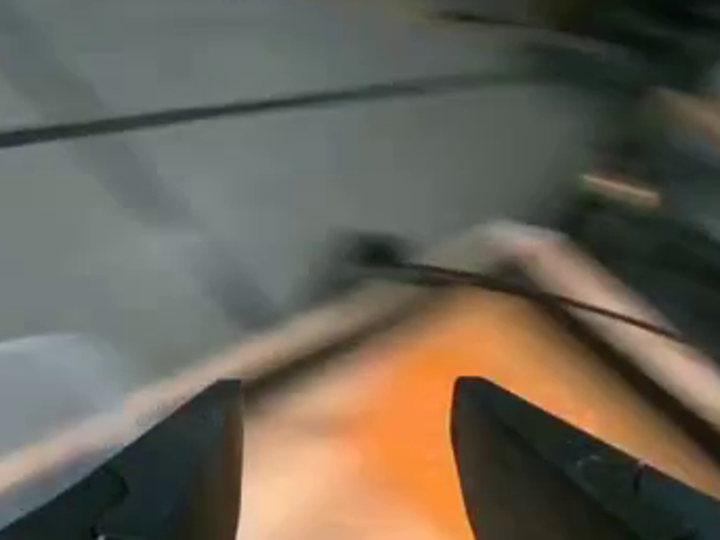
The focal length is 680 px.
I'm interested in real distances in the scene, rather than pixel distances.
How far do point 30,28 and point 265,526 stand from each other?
259.1 centimetres

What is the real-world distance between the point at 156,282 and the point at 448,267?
125.8 centimetres

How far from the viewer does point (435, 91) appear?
11.926 ft

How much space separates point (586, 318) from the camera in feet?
2.395

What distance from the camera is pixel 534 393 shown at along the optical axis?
59.8 centimetres

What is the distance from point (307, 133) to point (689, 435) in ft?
7.413

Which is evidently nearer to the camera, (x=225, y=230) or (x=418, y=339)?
(x=418, y=339)

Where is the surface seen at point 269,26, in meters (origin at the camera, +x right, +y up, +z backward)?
(-0.459, 1.218, -3.407)

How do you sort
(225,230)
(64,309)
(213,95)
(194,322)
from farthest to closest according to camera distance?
(213,95) > (225,230) > (194,322) > (64,309)

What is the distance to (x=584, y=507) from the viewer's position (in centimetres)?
7.0

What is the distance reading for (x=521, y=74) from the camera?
4300mm

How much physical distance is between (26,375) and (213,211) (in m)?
1.883

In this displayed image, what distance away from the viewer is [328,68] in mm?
3309

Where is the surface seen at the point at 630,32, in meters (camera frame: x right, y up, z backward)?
(1.520, 1.341, -4.031)

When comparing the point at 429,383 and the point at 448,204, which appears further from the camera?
the point at 448,204

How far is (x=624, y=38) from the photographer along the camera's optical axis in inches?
160.22

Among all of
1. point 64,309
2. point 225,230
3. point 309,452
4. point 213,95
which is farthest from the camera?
point 213,95

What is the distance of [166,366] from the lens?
1574 mm

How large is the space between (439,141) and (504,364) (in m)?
2.653

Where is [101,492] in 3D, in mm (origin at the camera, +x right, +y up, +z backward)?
(-26, -22, -65)

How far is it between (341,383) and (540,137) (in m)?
3.414

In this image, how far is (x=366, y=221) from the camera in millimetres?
2415

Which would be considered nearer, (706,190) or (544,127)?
(706,190)
